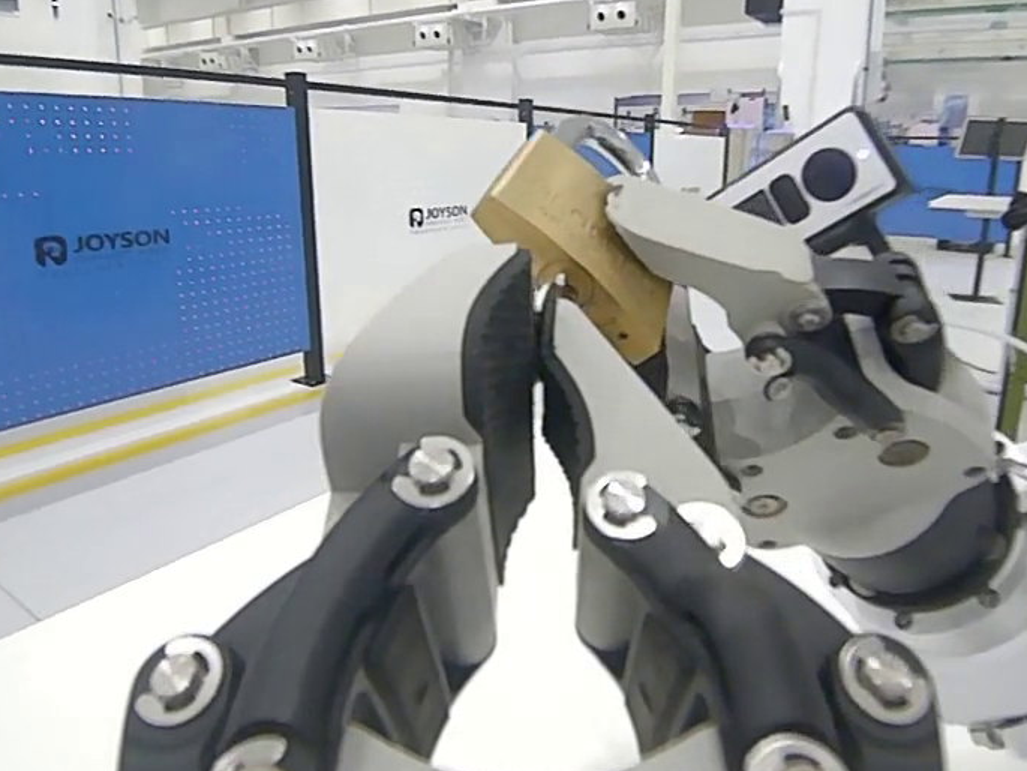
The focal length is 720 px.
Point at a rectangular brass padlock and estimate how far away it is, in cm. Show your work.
Pixel: (568, 240)
Endpoints: (505, 168), (667, 313)
Size in pixels = sqrt((667 - 505)^2 + (313 - 168)^2) = 217 px
Real size: about 4.5 cm
Distance from the camera = focal length * real size / size in pixels = 720 * 4.5 / 217 = 14.9 cm
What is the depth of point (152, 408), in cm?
234.4
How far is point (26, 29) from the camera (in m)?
6.284
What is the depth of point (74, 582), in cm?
149.0
